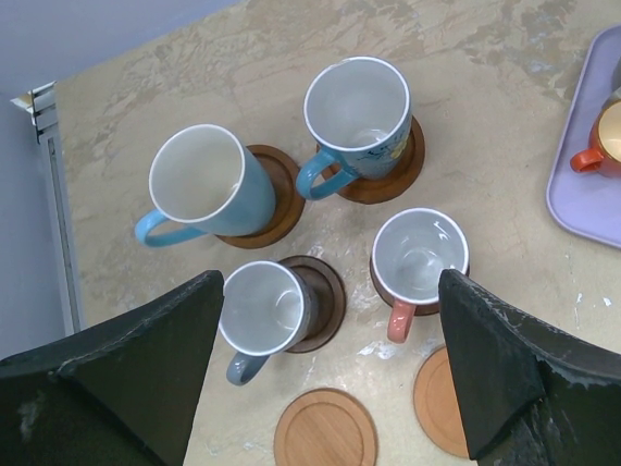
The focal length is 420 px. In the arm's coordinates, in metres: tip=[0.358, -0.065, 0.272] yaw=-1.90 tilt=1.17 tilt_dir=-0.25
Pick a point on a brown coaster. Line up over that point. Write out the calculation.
Brown coaster: at (324, 427)
Where the gripper would land: (386, 319)
Offset right in the picture ~ -0.064 m
Offset up in the picture ~ -0.084 m
Picture right, in the arm's axes = (cos(yaw), sin(yaw)) = (cos(-1.90), sin(-1.90)) = (-0.323, -0.946)
Picture up, in the arm's axes = (-sin(yaw), cos(yaw)) = (0.946, -0.323)
Move = offset right * picture right + offset up * picture up = -0.064 * (-0.323, -0.946) + (-0.084) * (0.946, -0.323) = (-0.059, 0.088) m
Target = tip + move = (0.358, -0.065) + (-0.059, 0.088) = (0.299, 0.023) m
Distance to move = sqrt((-0.059)**2 + 0.088**2) = 0.106 m
Lined up before the move (within 0.02 m)? 0.106 >= 0.02, so no
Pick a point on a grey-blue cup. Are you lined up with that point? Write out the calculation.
Grey-blue cup: at (269, 314)
Where the gripper would land: (386, 319)
Offset right in the picture ~ -0.111 m
Offset up in the picture ~ 0.011 m
Picture right, in the arm's axes = (cos(yaw), sin(yaw)) = (cos(-1.90), sin(-1.90)) = (-0.323, -0.946)
Picture up, in the arm's axes = (-sin(yaw), cos(yaw)) = (0.946, -0.323)
Move = offset right * picture right + offset up * picture up = -0.111 * (-0.323, -0.946) + 0.011 * (0.946, -0.323) = (0.046, 0.101) m
Target = tip + move = (0.358, -0.065) + (0.046, 0.101) = (0.404, 0.036) m
Distance to move = sqrt(0.046**2 + 0.101**2) = 0.111 m
Lined up (within 0.02 m)? 0.111 >= 0.02, so no
